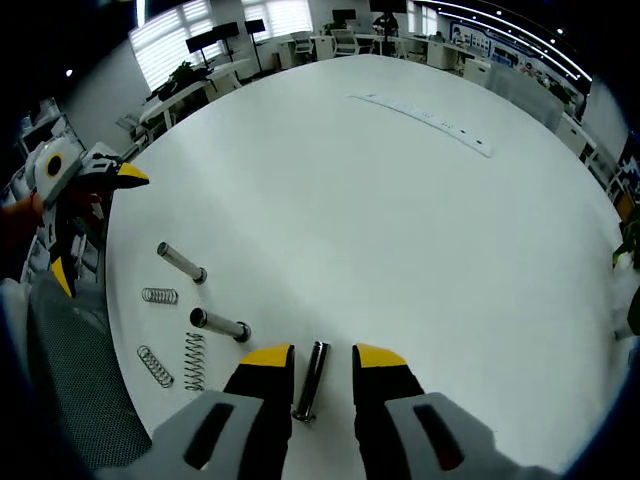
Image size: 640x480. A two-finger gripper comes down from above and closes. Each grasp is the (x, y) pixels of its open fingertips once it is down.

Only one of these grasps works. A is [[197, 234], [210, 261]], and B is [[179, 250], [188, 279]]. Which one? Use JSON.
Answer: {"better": "B", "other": "misses"}

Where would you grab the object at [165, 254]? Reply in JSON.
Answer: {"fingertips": [[173, 280], [192, 248]]}

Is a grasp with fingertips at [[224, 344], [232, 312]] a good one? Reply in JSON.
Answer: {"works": true}

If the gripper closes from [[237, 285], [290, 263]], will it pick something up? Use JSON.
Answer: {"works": false, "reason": "misses"}

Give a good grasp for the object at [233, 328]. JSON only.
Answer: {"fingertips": [[221, 344], [227, 310]]}

